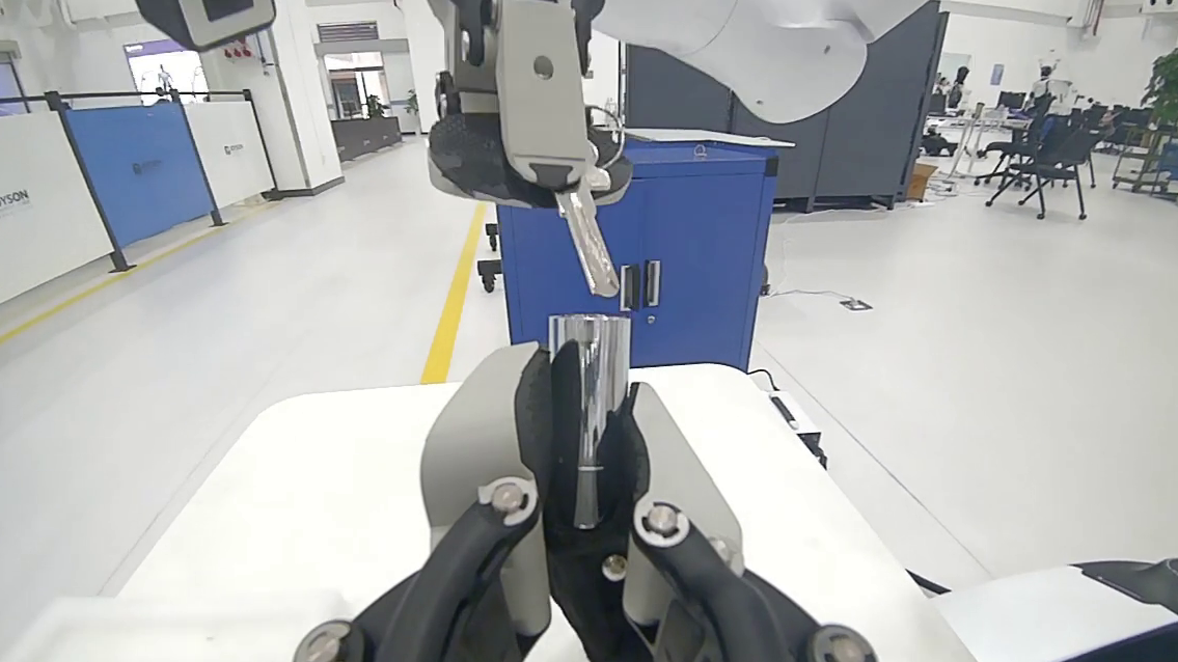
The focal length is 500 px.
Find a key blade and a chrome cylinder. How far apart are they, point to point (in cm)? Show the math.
Key blade: at (574, 203), depth ≈ 13.3 cm
Chrome cylinder: at (602, 340), depth ≈ 11.8 cm
Gap across the image ≈ 3.9 cm
Depth gap = 13.3 - 11.8 = 1.5 cm
Straight-line distance = √(gap across the image² + depth gap²) = √(3.9² + 1.5²) = 4.2 cm
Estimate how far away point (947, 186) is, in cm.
509.9
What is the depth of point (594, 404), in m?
0.117
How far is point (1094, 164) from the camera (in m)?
5.302
